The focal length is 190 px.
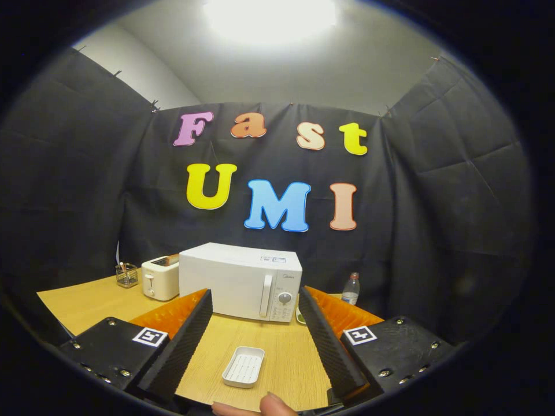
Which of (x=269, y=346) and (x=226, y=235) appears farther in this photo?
(x=226, y=235)

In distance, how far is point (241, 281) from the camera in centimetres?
51.7

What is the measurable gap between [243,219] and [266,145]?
521mm

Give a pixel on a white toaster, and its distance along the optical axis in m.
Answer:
(160, 278), 0.521 m

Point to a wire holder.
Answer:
(127, 275)

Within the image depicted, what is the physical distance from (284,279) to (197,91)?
10.247 ft

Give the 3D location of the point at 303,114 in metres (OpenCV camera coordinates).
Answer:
(0.195, -0.732, 1.146)

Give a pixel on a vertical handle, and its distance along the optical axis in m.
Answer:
[266,295], 0.495 m

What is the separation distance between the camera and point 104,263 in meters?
0.77

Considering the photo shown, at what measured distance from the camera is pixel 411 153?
0.81m

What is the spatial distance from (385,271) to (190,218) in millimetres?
1157

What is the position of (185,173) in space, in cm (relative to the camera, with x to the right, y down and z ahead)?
(-55.5, -24.9, 104.8)

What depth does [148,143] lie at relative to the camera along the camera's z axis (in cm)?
105.6

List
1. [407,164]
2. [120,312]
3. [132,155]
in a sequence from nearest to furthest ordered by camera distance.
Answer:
[120,312], [407,164], [132,155]

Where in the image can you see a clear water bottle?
(351,289)

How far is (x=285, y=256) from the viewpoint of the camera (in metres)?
0.69

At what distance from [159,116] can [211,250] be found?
131.3 centimetres

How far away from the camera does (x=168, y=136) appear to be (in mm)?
1096

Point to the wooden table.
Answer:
(79,306)

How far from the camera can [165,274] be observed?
0.53 metres

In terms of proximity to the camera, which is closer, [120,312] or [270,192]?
[120,312]

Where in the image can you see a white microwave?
(240, 283)

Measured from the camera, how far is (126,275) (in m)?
0.56
